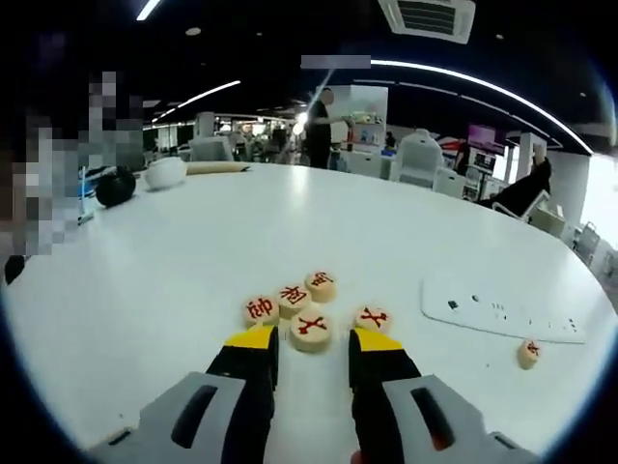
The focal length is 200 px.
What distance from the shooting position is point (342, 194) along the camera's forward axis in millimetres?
445

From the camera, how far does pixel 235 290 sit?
0.156 meters

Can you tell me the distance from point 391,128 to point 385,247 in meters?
4.865

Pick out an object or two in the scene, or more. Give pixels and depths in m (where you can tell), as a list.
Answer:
- white table [193,251]: 0.203 m
- white power strip [497,311]

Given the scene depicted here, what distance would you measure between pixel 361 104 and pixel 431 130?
1.987 metres

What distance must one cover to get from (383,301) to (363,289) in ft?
0.069

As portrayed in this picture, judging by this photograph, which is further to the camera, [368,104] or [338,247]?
[368,104]

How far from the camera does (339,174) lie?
707 millimetres

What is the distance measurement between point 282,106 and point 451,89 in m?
4.083

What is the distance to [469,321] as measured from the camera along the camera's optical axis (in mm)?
124

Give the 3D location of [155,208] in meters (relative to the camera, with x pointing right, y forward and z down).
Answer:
(-0.325, 0.330, -0.054)

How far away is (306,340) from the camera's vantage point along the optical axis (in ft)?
0.359

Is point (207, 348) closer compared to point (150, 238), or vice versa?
point (207, 348)

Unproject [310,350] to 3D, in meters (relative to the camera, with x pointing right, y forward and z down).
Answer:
(-0.001, 0.111, 0.071)

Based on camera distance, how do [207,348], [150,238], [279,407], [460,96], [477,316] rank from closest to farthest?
1. [279,407]
2. [207,348]
3. [477,316]
4. [150,238]
5. [460,96]

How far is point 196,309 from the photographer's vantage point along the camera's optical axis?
0.130 metres

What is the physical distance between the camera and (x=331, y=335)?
0.114m

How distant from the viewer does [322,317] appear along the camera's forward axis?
12.4 cm
